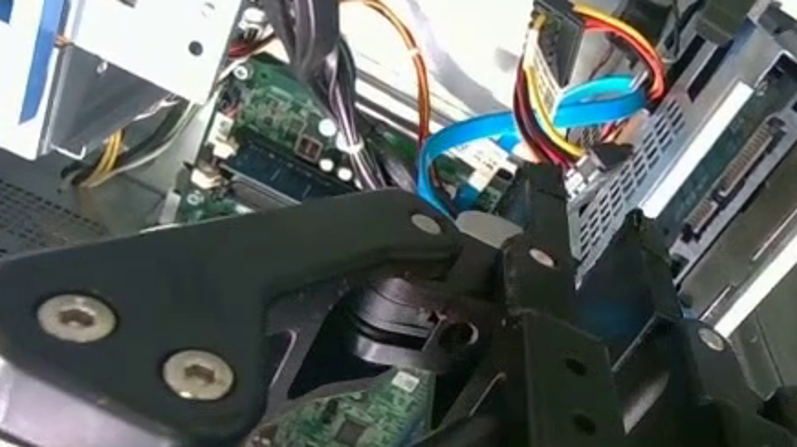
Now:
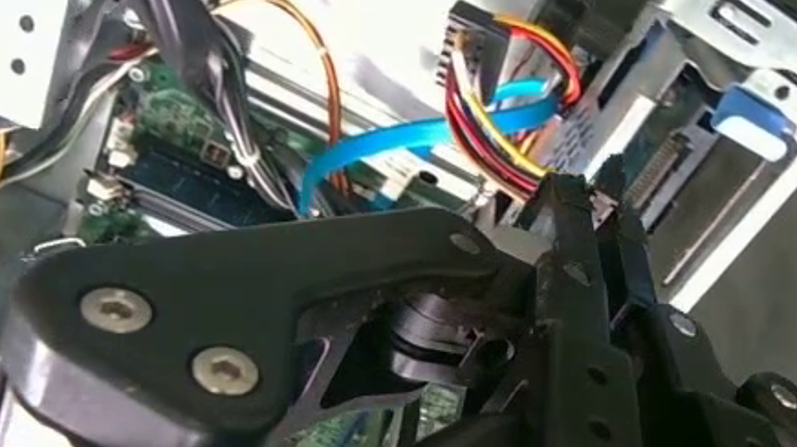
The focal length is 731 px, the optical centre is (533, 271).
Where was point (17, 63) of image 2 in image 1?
[195, 45]
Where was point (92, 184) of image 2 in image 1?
[195, 173]
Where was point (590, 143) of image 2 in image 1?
[684, 131]
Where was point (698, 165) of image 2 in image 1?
[792, 147]
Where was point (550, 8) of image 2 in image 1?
[631, 9]
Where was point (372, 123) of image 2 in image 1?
[451, 120]
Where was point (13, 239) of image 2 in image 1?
[116, 225]
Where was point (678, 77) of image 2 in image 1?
[773, 68]
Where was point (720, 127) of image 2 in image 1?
out of view
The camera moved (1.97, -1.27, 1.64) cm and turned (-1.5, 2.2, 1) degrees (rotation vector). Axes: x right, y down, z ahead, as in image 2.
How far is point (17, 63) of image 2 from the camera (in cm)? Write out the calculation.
In image 1: (195, 45)
Lens distortion: too large to triangulate
Estimated depth ≈ 14.8 cm
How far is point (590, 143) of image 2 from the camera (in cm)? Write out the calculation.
In image 1: (684, 131)
Lens distortion: small
Without the rotation = (684, 131) rotated by (1.5, -2.2, -1) degrees = (653, 110)
Disparity in x = 653 − 590 = 63 px
Pixels from centre = 653 − 533 = 120 px
Depth = (focal length × move right − pixels from centre × move ahead) ÷ disparity = (731 × 1.97 − 120 × 1.64) ÷ 63 = (1440.07 − 196.8) ÷ 63 = 1243.27 ÷ 63 = 19.7 cm
